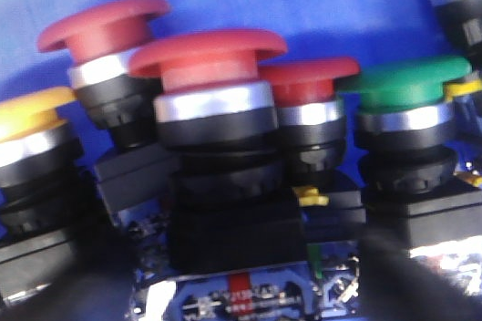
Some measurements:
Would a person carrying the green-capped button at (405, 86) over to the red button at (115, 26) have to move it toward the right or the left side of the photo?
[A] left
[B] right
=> [A] left
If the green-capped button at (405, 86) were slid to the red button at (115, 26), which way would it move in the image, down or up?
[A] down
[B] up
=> [B] up
